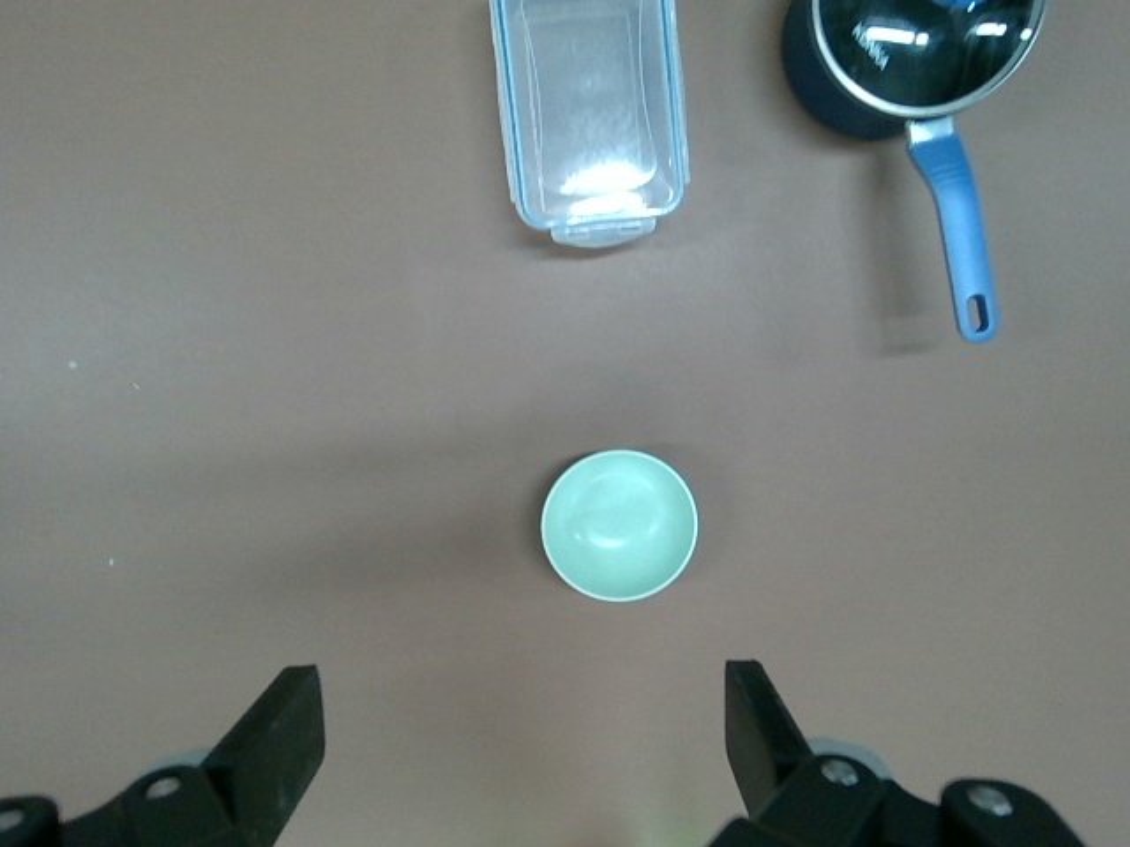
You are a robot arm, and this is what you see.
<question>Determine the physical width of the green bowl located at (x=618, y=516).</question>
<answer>I'd put it at 13.7 centimeters.</answer>
